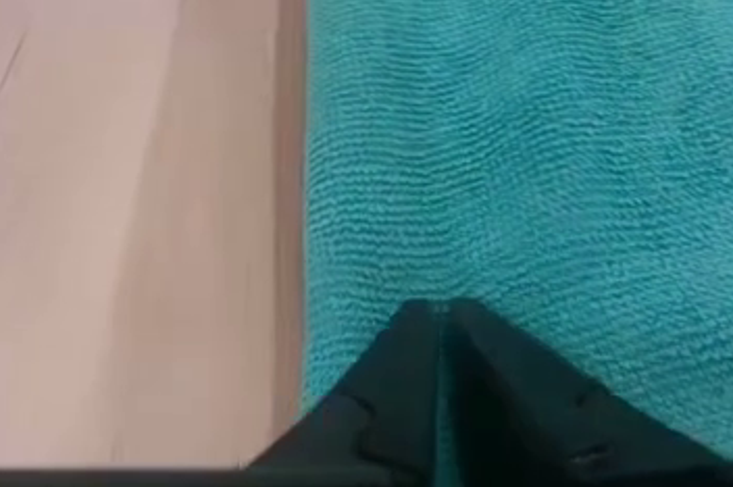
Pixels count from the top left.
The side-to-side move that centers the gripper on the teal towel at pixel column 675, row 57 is 4.7 cm right.
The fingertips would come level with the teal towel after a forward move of 3.6 cm.
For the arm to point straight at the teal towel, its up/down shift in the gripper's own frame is 3.7 cm up.
